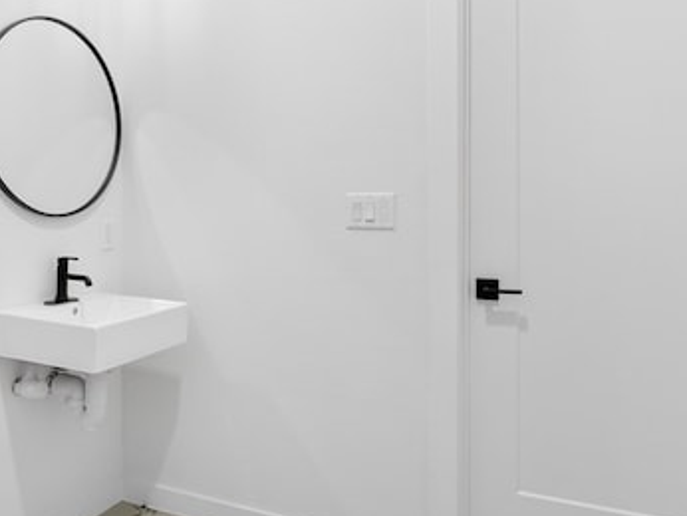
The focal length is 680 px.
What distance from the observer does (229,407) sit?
7.50ft

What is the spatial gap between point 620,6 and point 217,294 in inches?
56.8

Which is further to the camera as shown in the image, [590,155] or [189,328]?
[189,328]

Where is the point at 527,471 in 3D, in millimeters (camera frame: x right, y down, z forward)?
(500, 594, 2063)

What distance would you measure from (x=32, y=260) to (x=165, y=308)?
0.43 m

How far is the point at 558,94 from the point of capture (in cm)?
193

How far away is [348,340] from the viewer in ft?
6.96

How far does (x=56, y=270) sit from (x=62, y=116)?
50cm

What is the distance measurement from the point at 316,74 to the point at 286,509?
139cm

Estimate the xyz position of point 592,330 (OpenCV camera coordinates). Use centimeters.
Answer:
(65, 19, 197)

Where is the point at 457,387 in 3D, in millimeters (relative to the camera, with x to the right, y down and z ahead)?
(308, 361, 2011)

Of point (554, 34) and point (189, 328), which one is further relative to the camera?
point (189, 328)

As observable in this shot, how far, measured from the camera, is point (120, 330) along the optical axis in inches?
71.9

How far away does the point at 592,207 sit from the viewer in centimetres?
194

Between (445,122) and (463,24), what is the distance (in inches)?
11.1

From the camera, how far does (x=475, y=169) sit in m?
2.02

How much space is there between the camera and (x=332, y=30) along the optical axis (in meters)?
2.05

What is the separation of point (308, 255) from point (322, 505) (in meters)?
0.78

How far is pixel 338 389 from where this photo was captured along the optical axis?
2.15 meters

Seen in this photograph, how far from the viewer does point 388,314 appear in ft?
6.79
